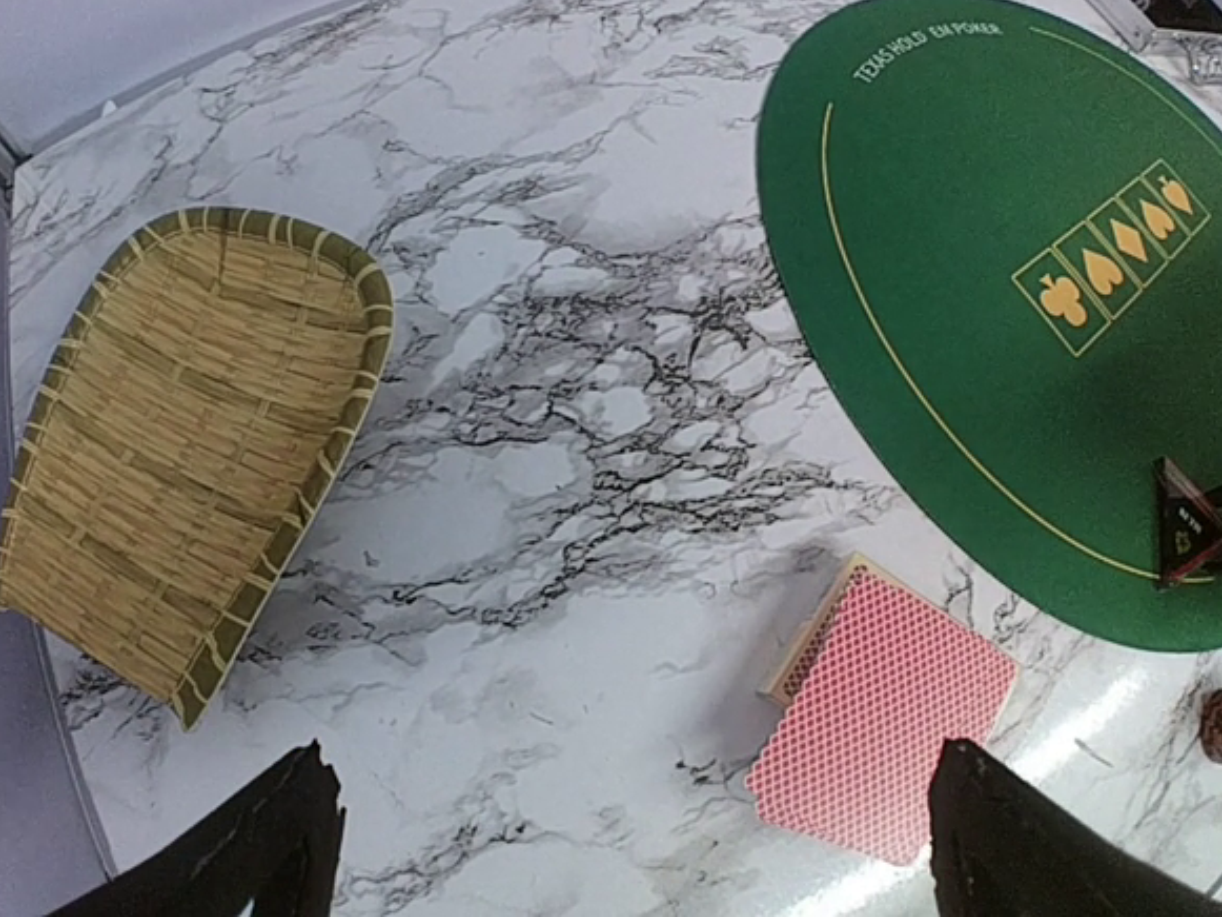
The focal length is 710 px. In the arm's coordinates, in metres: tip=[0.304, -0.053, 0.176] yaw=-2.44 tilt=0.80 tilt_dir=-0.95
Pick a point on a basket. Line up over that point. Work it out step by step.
Basket: pixel (217, 369)
Where the gripper would land: (601, 729)
Error right in the image ≈ -0.176 m
Error up in the image ≈ 0.147 m
Image right, in the arm's axes = (cos(yaw), sin(yaw)) = (cos(-2.44), sin(-2.44)) = (-0.764, -0.645)
Image up, in the arm's axes = (-sin(yaw), cos(yaw)) = (0.645, -0.764)
Move = error right · image right + error up · image up = -0.176 · (-0.764, -0.645) + 0.147 · (0.645, -0.764) = (0.229, 0.001) m
Target = tip + move = (0.304, -0.053) + (0.229, 0.001) = (0.533, -0.052) m
Distance to move = √(0.229² + 0.001²) = 0.229 m
Lined up before moving (within 0.02 m)? 0.229 ≥ 0.02, so no
